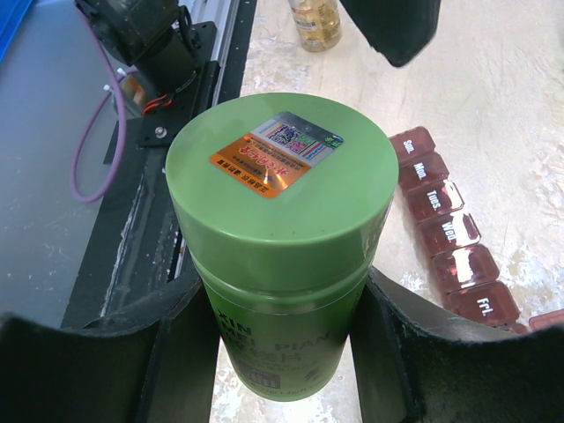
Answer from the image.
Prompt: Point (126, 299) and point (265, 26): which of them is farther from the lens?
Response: point (265, 26)

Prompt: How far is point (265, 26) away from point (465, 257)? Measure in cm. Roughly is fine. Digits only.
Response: 38

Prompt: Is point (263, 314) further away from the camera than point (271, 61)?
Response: no

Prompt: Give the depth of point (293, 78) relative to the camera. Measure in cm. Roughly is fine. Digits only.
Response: 40

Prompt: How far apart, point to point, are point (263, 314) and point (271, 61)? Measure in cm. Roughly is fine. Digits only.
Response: 40

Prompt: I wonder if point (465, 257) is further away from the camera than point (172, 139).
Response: no

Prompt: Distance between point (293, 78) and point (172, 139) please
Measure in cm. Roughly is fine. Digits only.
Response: 16

